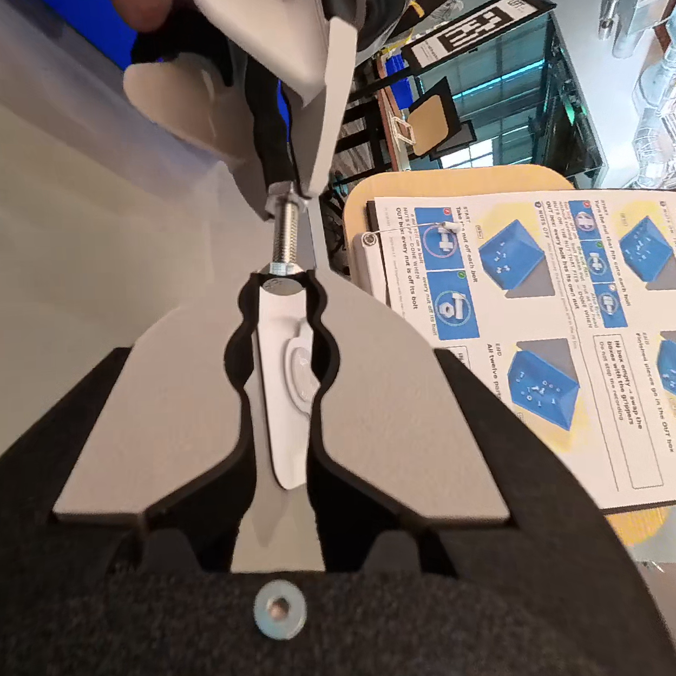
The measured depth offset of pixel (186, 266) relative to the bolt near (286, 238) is twenty centimetres.
